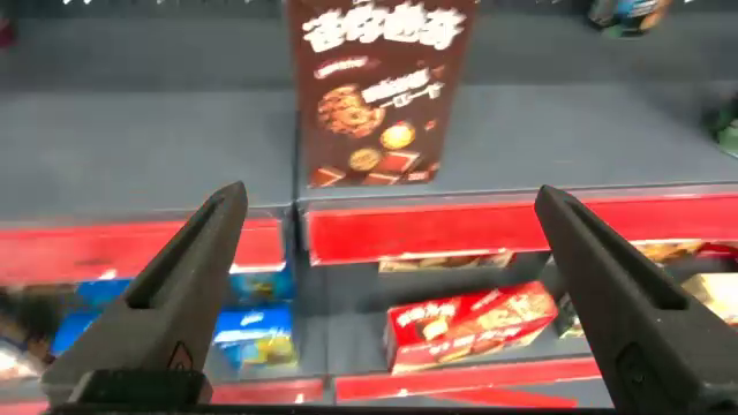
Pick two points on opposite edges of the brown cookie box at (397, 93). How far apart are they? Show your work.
Real size: about 8.7 cm
Opposite edges: (299, 93), (452, 93)
Size in the image = 452 - 299 = 153 px
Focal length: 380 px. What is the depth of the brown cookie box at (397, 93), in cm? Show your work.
Distance from the camera = focal length * real size / size in the image = 380 * 8.7 / 153 = 21.6 cm
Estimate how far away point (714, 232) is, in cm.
28.6
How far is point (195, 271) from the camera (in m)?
0.086
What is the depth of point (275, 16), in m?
0.448
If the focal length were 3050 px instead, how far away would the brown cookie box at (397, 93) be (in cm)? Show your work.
Distance from the camera = focal length * real size / size in the image = 3050 * 8.7 / 153 = 173.4 cm
